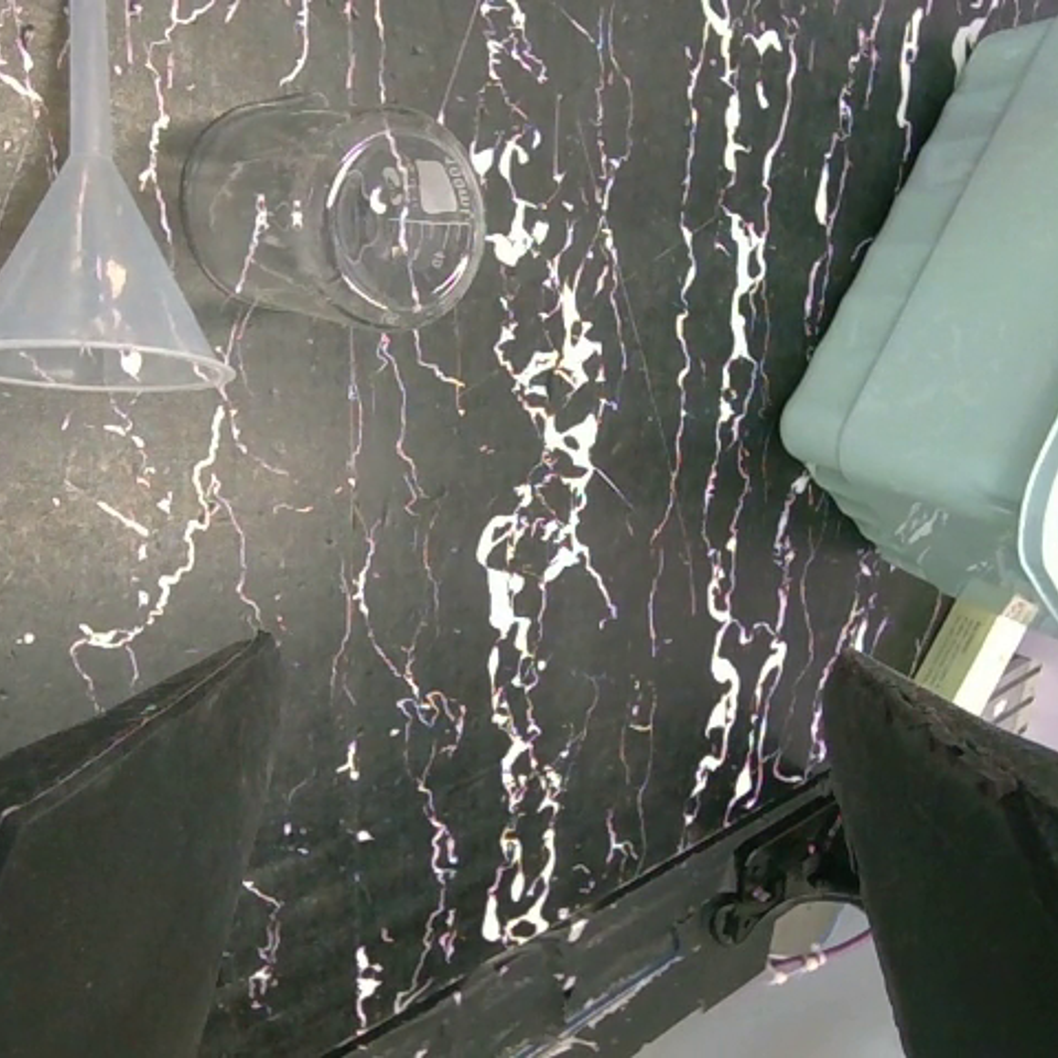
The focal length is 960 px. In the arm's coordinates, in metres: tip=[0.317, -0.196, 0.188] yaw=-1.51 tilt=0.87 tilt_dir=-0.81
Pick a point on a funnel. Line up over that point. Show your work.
Funnel: pixel (80, 325)
Going straight down, the gripper lands at: (145, 439)
Error right in the image: about -0.015 m
Error up in the image: about 0.034 m
Image right, in the arm's axes = (cos(yaw), sin(yaw)) = (cos(-1.51), sin(-1.51)) = (0.061, -0.998)
Image up, in the arm's axes = (-sin(yaw), cos(yaw)) = (0.998, 0.061)
Move = error right * image right + error up * image up = -0.015 * (0.061, -0.998) + 0.034 * (0.998, 0.061) = (0.033, 0.017) m
New position = tip + move = (0.317, -0.196) + (0.033, 0.017) = (0.350, -0.179) m
Length of the move = sqrt(0.033^2 + 0.017^2) = 0.037 m
Lined up before moving (within 0.02 m)? 0.037 >= 0.02, so no
